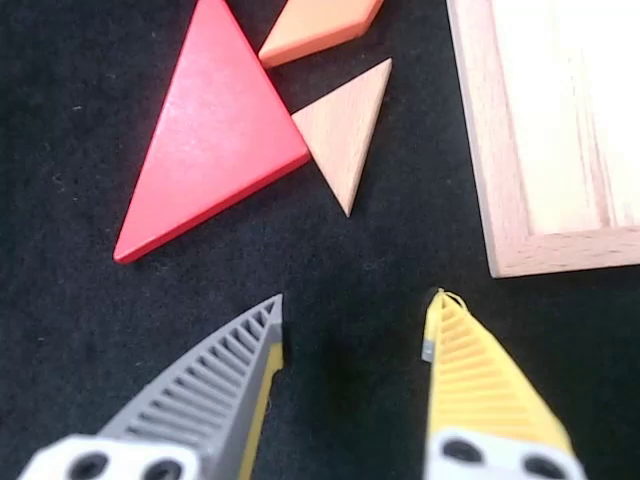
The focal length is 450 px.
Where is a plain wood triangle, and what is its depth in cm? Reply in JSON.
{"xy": [345, 124], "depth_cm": 13.9}
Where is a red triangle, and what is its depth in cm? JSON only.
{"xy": [205, 140], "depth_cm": 13.9}
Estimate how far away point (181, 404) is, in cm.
8.4
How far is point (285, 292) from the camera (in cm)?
13.7
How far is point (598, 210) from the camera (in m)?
0.13
